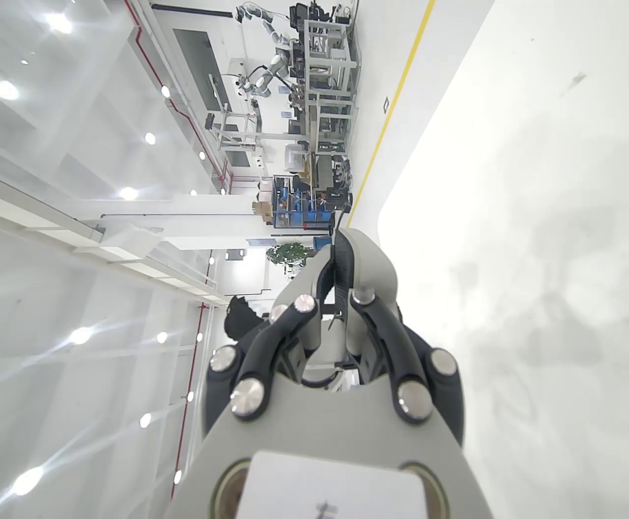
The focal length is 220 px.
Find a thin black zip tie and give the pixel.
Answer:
(331,323)

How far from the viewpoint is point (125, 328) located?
4435 millimetres

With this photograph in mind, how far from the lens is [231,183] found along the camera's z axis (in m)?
7.160

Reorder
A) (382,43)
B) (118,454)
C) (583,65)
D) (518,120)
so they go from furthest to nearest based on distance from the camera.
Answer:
(118,454), (382,43), (518,120), (583,65)

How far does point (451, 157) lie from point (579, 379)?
0.312 meters

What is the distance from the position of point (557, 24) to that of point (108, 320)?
6.171 meters

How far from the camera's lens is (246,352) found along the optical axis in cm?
7.5

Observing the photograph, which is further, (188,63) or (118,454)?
(188,63)

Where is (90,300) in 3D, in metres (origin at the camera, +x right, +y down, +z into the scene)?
(-4.308, 1.022, 3.883)

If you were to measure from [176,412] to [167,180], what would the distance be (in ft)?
19.117

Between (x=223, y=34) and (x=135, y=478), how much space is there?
9334mm

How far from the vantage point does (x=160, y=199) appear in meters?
5.393

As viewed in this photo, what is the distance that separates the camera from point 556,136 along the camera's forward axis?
0.210m

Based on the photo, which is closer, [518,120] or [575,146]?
[575,146]

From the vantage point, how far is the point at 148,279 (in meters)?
5.111

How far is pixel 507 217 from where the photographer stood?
259 mm

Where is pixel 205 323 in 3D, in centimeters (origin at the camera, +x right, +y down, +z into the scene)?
(-398.8, 249.4, 678.0)

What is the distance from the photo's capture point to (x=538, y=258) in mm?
224
